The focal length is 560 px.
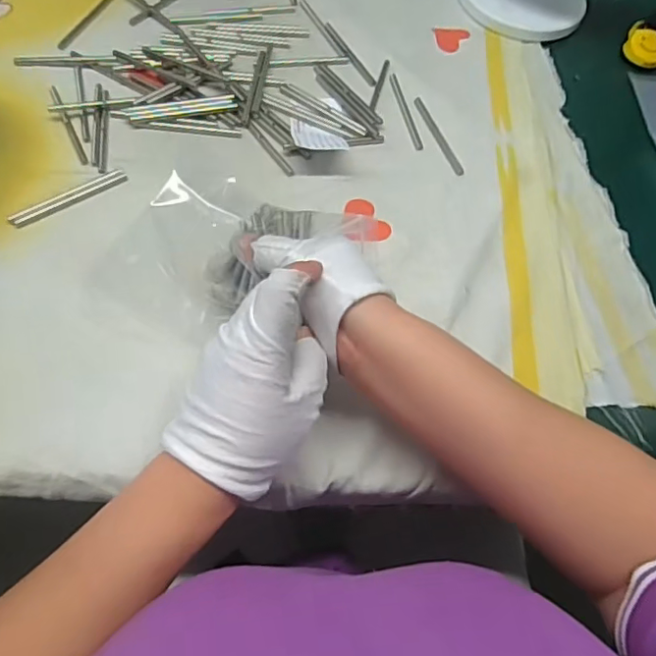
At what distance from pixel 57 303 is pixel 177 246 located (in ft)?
0.310

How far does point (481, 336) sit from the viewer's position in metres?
0.424

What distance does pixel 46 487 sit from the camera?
1.095 ft

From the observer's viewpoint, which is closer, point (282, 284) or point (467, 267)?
point (282, 284)

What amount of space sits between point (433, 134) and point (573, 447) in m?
0.310

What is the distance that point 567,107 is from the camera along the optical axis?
0.549 metres

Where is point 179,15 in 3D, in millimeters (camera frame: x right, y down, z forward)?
(-147, -307, 524)

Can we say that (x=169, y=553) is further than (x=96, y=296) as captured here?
No

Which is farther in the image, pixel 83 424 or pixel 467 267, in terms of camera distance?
pixel 467 267

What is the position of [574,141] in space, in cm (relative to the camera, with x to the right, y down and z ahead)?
(22.4, -17.2, 52.7)

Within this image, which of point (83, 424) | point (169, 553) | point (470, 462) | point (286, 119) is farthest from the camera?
point (286, 119)

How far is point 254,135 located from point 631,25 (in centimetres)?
42.6

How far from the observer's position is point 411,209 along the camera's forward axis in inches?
18.35

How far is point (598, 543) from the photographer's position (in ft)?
0.950

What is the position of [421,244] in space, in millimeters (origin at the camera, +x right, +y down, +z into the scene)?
(73, -68, 453)

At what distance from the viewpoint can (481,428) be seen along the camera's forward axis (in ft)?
1.013

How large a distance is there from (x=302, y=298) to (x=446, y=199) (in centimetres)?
21.4

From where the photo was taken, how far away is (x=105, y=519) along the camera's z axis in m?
0.287

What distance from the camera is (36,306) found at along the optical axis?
1.218ft

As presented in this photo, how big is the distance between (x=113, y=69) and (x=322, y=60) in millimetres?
196

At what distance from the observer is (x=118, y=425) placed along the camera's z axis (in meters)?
0.352

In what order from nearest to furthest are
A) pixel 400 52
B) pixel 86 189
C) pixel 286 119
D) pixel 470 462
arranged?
pixel 470 462 → pixel 86 189 → pixel 286 119 → pixel 400 52

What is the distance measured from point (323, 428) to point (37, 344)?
0.655 feet
